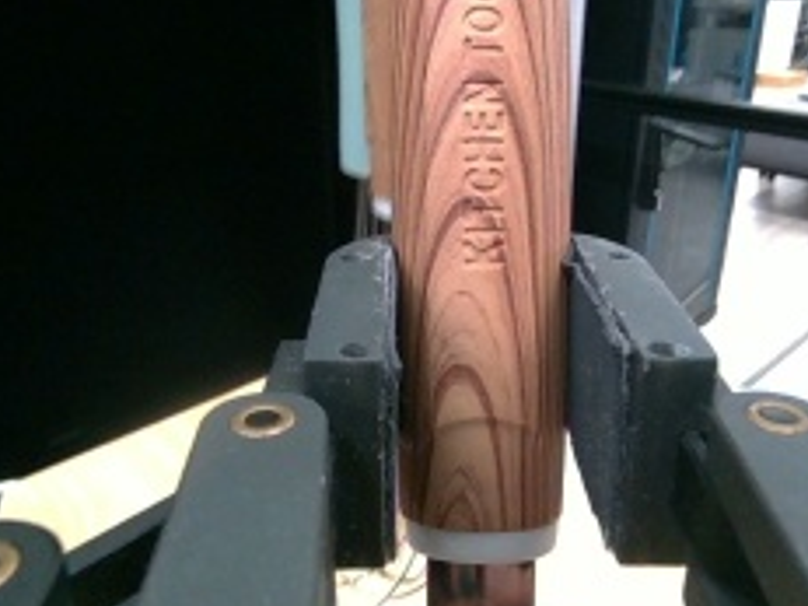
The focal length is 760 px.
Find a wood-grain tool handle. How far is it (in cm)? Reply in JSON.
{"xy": [477, 61], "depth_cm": 9.4}
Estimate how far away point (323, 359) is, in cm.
7.5
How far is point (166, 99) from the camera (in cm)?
121.0
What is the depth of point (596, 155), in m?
1.536
